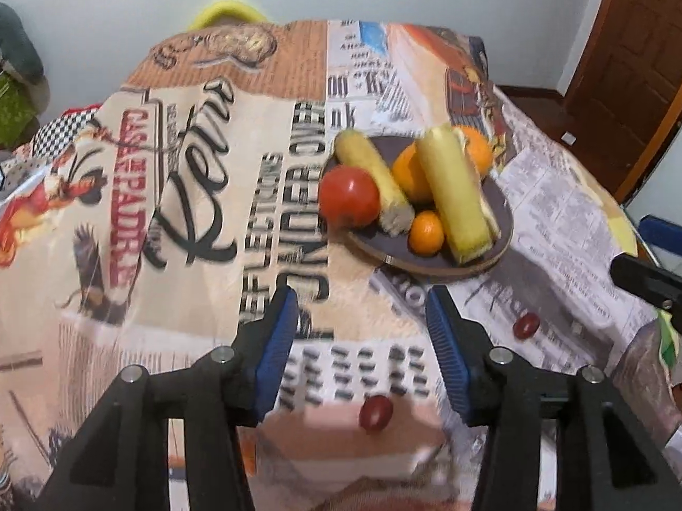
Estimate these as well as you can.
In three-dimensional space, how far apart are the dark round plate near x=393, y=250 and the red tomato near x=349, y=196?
around 6.0 centimetres
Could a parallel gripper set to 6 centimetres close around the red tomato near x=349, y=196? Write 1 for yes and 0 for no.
1
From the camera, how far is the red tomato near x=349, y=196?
around 23.3 centimetres
